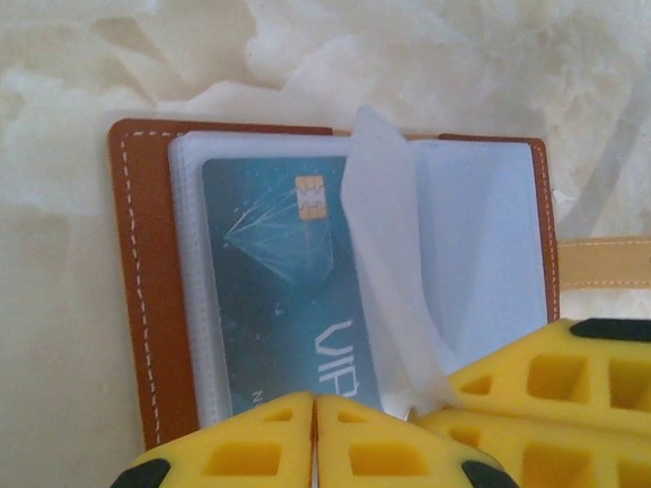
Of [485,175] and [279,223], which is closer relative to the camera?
[279,223]

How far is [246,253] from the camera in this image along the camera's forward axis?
0.343 feet

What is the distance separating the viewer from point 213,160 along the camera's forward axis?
102 millimetres

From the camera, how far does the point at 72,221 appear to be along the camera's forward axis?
0.09 meters

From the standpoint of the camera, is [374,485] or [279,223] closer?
[374,485]

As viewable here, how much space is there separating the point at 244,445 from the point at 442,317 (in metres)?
0.09

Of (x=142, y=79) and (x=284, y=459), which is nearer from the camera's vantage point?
(x=284, y=459)

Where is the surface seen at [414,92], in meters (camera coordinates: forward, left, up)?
(0.150, -0.030, 0.050)

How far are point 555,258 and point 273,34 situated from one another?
144 millimetres

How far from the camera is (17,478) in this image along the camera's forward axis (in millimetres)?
86

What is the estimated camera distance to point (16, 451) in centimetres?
8.6

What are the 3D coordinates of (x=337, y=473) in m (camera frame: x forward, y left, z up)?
(0.060, -0.002, -0.032)

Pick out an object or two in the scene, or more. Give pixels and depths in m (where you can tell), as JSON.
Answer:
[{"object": "plastic sleeve", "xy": [393, 263]}, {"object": "blue credit card", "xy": [281, 284], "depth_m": 0.109}, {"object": "open card holder", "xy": [150, 273], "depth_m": 0.098}]

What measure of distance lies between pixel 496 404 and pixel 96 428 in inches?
3.29

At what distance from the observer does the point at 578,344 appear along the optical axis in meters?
0.09

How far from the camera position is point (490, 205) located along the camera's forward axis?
6.39 inches

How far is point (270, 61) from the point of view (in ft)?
0.40

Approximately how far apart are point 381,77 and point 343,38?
1.7 centimetres
